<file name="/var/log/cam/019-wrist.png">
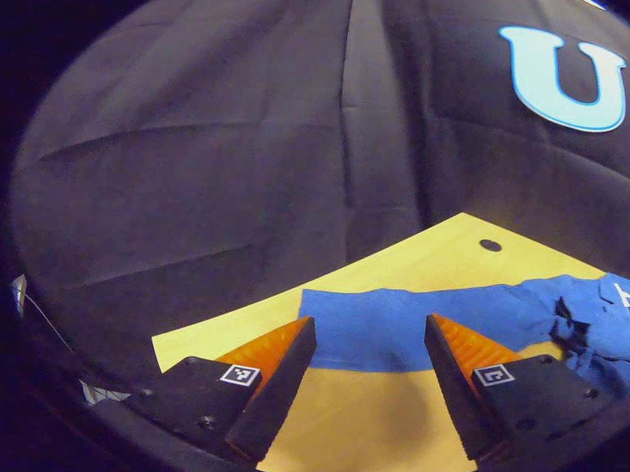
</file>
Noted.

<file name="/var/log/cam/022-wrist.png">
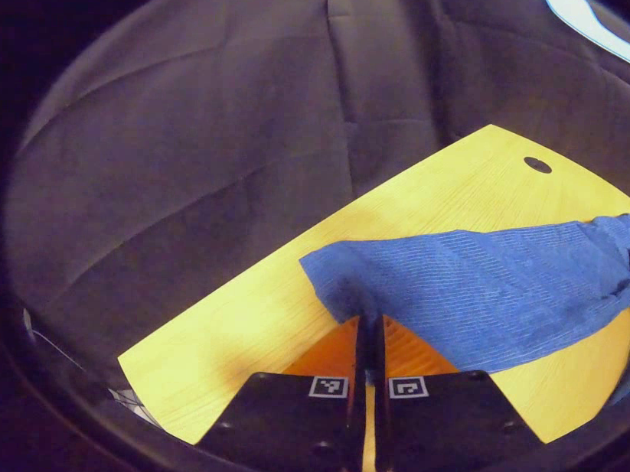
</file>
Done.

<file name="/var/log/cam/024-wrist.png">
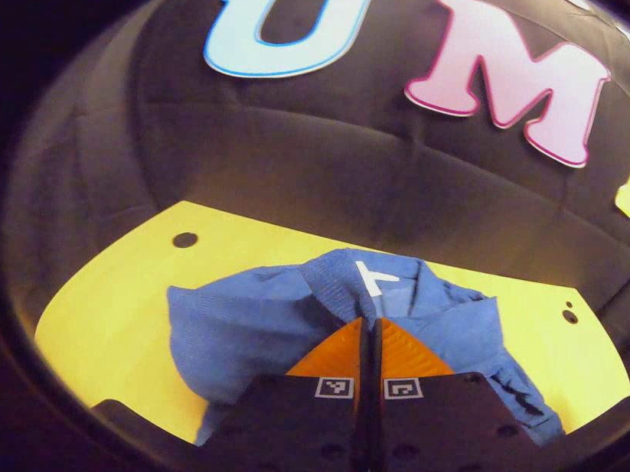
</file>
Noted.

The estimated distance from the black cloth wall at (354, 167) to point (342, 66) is 187 mm.
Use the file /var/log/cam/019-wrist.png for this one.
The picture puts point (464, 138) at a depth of 493 mm.
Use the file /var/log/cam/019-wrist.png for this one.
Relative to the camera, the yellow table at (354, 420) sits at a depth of 159 mm.
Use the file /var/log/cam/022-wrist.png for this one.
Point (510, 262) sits 166 mm from the camera.
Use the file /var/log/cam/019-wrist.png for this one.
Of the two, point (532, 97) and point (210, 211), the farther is point (210, 211).
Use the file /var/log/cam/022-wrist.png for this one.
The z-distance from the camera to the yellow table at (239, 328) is 182 mm.
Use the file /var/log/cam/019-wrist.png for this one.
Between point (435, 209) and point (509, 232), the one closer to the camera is point (509, 232).
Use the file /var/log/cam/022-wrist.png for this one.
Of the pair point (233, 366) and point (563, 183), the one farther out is point (563, 183).
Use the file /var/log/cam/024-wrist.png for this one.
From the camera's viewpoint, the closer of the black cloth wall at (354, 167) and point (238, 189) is the black cloth wall at (354, 167).
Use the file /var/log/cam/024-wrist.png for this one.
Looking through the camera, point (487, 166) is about 293 mm away.
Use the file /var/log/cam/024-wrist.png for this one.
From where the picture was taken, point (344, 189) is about 404 mm away.
